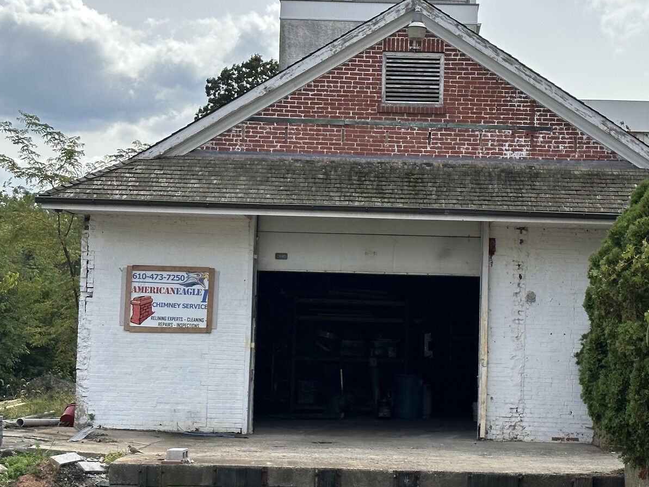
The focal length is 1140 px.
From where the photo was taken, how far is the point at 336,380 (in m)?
22.5

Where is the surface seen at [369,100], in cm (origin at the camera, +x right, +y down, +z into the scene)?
(68, -214, 1709)

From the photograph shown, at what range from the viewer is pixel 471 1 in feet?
84.7

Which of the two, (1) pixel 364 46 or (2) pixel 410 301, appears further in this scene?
(2) pixel 410 301

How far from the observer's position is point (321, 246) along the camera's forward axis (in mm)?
16697

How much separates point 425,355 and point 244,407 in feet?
23.1

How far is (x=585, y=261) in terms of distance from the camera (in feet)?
53.0

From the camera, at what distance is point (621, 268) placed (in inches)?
413

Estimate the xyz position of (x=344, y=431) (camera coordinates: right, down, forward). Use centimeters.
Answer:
(31, 291, 1759)

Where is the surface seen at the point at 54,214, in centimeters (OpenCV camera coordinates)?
(-682, -75, 2928)

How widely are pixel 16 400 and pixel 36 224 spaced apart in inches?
203

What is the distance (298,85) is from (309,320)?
650cm

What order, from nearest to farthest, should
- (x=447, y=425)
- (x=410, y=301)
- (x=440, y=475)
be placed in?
(x=440, y=475) < (x=447, y=425) < (x=410, y=301)

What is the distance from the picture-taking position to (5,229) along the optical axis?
1325 inches

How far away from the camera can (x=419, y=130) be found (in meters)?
17.0

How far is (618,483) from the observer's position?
11970 mm

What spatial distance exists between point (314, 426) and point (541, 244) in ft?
16.2

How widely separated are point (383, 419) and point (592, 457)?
6.86 meters

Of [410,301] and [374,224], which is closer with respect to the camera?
[374,224]

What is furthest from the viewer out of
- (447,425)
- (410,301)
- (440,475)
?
(410,301)

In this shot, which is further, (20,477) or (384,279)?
(384,279)

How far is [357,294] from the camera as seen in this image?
2212cm

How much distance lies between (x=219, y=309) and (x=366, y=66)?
4.30 meters
